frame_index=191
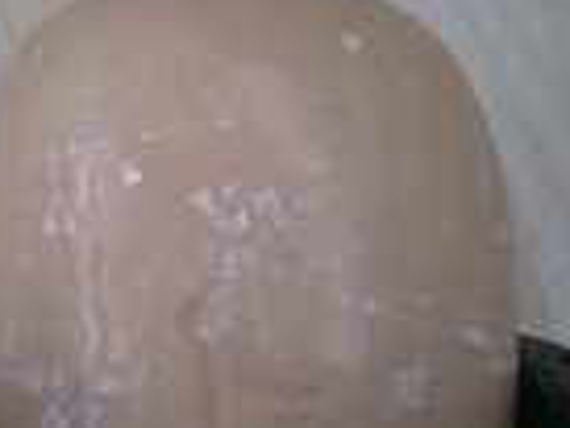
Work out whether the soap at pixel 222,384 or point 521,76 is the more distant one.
point 521,76
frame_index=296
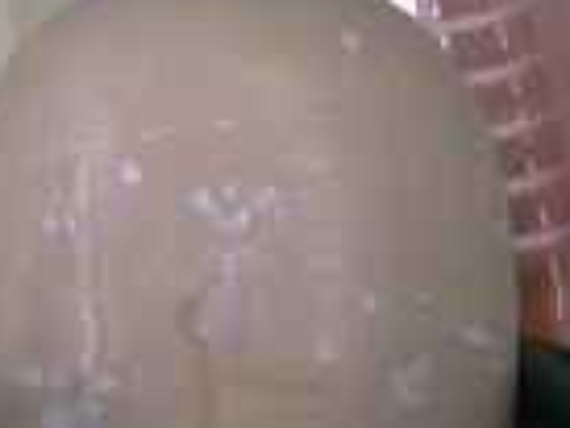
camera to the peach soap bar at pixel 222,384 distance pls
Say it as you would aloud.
sixty-nine millimetres
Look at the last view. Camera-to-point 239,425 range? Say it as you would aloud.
sixty-nine millimetres
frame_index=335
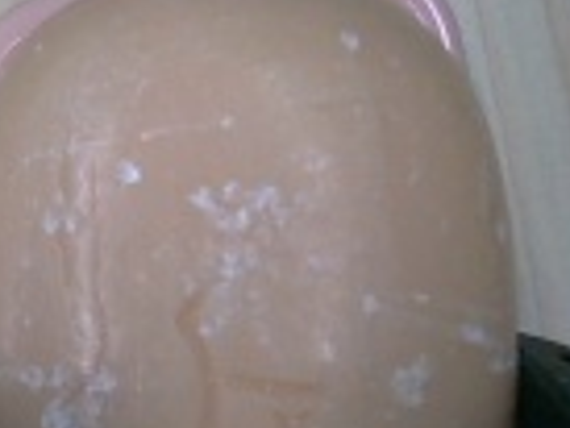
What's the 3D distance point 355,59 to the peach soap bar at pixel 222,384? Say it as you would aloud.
twenty-eight millimetres
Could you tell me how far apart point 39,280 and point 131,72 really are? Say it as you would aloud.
eighteen millimetres
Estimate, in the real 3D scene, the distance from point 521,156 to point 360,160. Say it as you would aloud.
one hundred thirty-three millimetres
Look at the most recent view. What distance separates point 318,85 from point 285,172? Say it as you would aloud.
eight millimetres
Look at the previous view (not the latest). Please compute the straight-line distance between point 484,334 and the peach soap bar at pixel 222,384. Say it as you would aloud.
twenty-four millimetres
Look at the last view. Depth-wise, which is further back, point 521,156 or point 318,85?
point 521,156
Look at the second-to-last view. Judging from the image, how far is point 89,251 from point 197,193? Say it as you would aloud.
ten millimetres
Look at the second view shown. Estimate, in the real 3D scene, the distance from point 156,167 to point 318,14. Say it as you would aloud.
nineteen millimetres
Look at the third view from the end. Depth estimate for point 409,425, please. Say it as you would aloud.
seventy-three millimetres
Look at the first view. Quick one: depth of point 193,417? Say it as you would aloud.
sixty-eight millimetres
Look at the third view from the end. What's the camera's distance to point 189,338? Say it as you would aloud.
sixty-nine millimetres
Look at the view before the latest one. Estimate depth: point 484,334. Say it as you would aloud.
seventy-nine millimetres
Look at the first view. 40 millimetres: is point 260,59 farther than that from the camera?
yes
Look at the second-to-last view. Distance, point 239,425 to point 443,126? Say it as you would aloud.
thirty millimetres
